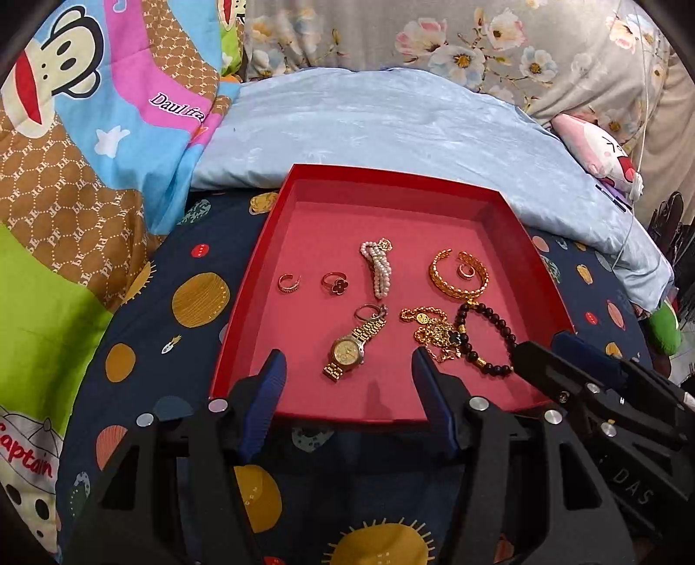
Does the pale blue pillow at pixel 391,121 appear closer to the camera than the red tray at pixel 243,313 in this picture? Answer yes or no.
no

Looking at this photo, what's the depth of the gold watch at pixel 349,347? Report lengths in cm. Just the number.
17.2

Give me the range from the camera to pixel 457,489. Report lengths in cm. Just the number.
12.2

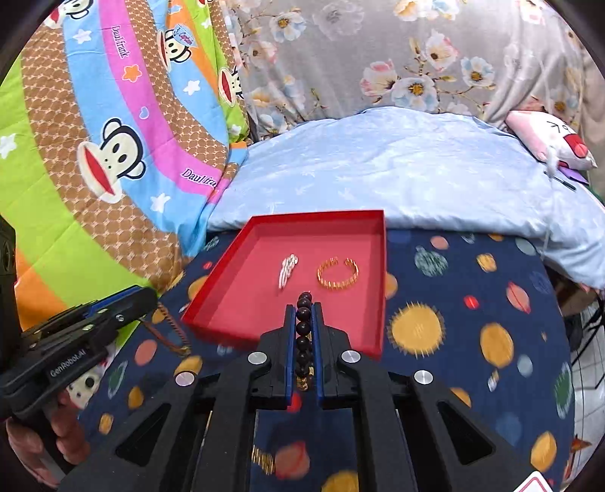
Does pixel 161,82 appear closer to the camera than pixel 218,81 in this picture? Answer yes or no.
yes

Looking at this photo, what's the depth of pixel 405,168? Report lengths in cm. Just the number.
49.7

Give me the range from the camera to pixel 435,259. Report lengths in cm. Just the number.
31.5

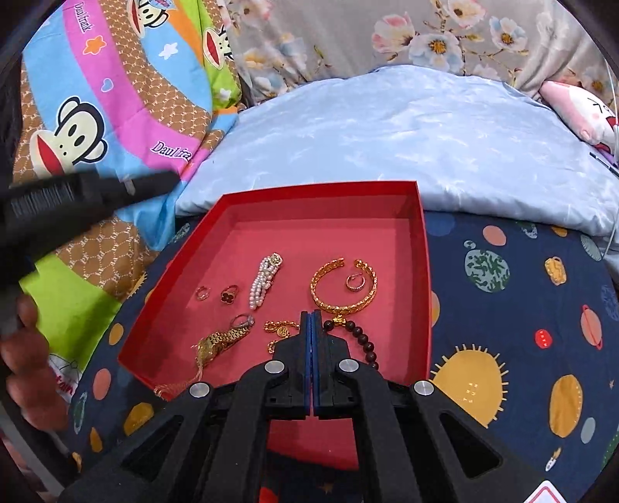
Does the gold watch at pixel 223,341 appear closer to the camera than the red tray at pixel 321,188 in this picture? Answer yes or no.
yes

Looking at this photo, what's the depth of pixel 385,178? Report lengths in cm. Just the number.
26.0

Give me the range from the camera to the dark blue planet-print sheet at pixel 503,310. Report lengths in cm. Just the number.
15.3

